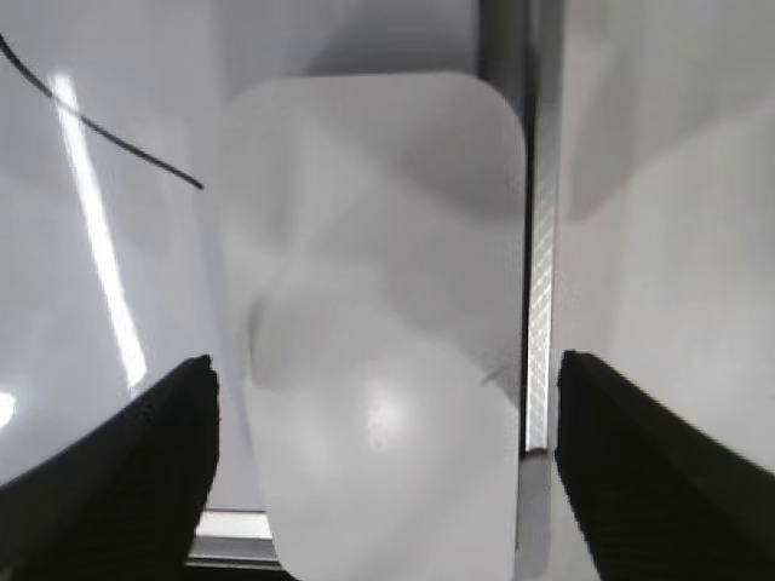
[request] fingertips to the white eraser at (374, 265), full move in tool frame pls
(in cm)
[reply] left 0.2 / up 2.4 / forward 0.9
